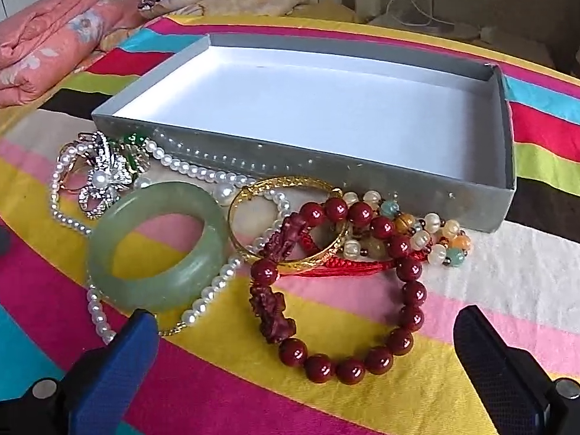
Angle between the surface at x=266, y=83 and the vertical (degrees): 90
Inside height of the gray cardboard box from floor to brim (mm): 29
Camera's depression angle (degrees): 47
